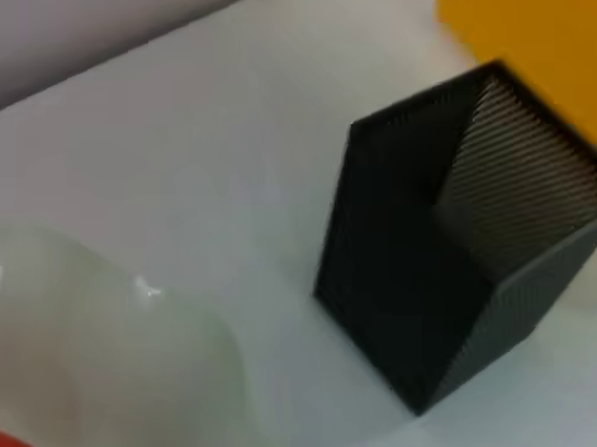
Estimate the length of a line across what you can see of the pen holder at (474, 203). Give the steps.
Real size ~ 12.1 cm
Edge pixels: (346, 329), (551, 112)
Apparent size = sqrt((551 - 346)**2 + (329 - 112)**2) = 299 px
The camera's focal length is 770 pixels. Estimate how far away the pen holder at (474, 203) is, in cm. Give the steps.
Distance = focal length * real size / apparent size = 770 * 12.1 / 299 = 31.2 cm
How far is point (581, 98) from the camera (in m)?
0.396
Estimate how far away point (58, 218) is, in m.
0.340
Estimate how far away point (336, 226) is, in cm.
29.2
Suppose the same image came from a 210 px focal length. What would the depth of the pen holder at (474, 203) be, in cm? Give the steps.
Distance = focal length * real size / apparent size = 210 * 12.1 / 299 = 8.5 cm
